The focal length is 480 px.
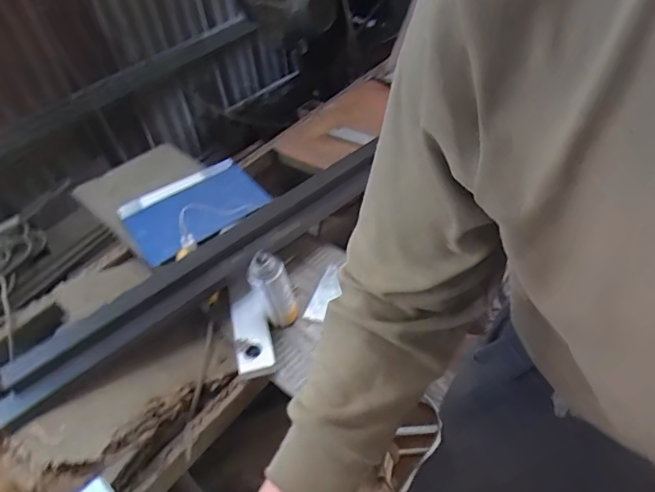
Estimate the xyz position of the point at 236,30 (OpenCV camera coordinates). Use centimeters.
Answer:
(-44.1, -103.7, 228.7)

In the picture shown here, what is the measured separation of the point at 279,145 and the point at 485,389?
2.977ft

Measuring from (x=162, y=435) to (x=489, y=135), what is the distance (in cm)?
69.0

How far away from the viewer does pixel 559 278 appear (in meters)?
0.290

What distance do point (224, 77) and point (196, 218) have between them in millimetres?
1516

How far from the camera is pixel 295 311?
34.78 inches

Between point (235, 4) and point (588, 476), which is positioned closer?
point (588, 476)

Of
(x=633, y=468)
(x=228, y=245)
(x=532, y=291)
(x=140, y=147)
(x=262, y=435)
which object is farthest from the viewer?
(x=140, y=147)

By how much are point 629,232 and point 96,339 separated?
31.02 inches

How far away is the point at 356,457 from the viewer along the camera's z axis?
396 millimetres

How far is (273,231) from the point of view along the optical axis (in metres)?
0.962

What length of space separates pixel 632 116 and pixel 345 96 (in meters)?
1.352

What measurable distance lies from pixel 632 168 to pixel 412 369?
24.1 centimetres

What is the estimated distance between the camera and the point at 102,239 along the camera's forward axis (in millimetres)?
1671

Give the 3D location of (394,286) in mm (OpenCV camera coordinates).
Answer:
(54, 32, 385)

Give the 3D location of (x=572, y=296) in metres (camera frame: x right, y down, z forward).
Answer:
(0.147, 0.030, 0.291)

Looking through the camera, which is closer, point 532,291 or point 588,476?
point 532,291

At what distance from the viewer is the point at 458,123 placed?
262 millimetres

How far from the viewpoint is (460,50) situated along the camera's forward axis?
245 mm

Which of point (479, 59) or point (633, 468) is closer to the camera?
point (479, 59)

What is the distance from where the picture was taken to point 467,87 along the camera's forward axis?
9.90 inches

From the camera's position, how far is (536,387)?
22.99 inches

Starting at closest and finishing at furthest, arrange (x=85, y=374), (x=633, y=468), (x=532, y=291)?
(x=532, y=291) < (x=633, y=468) < (x=85, y=374)
